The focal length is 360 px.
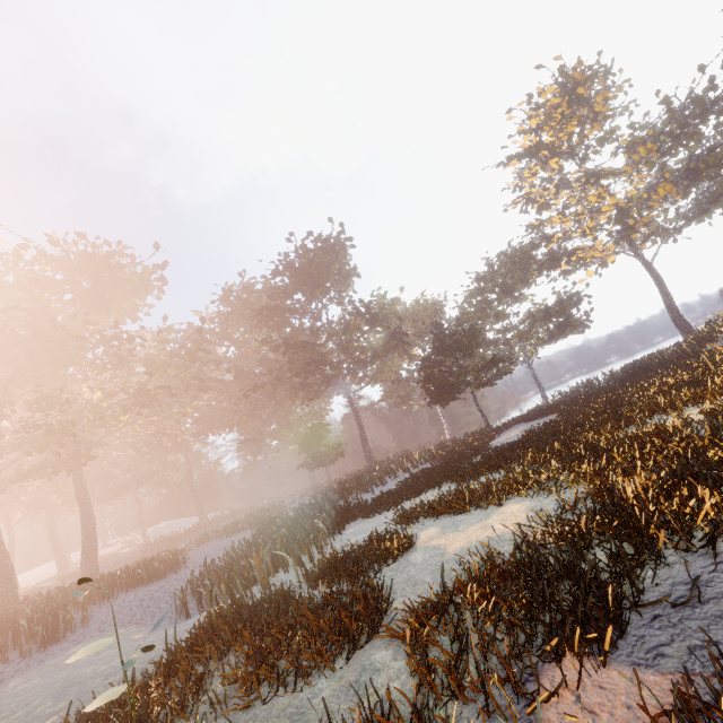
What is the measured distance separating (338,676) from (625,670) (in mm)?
3295

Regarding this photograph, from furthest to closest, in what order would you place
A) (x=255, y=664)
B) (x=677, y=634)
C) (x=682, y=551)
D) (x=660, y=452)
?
(x=660, y=452)
(x=255, y=664)
(x=682, y=551)
(x=677, y=634)

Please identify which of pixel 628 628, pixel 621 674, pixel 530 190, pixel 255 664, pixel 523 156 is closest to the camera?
pixel 621 674

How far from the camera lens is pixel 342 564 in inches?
328

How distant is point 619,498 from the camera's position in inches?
218

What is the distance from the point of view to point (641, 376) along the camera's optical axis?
833 inches

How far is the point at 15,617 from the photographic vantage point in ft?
62.3

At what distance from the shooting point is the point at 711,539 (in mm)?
4086

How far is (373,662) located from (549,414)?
23.1 m

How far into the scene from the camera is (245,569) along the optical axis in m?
14.0

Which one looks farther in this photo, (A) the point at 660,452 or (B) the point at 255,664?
(A) the point at 660,452

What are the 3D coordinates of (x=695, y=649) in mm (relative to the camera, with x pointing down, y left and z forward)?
(2443, -2837, 3072)

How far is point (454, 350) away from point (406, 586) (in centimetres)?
2055

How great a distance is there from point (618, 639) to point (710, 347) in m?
25.5

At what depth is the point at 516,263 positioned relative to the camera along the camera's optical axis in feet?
136

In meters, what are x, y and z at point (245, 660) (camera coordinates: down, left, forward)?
(4.72, 1.83, 5.71)

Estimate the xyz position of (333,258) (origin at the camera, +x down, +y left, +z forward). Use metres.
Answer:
(-11.22, 3.01, 39.25)

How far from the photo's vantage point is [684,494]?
16.2 feet

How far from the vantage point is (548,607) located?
392 centimetres

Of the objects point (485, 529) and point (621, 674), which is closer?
point (621, 674)

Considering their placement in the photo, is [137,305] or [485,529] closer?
[485,529]

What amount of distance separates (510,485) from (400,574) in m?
4.09

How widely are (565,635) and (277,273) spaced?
39.1 m
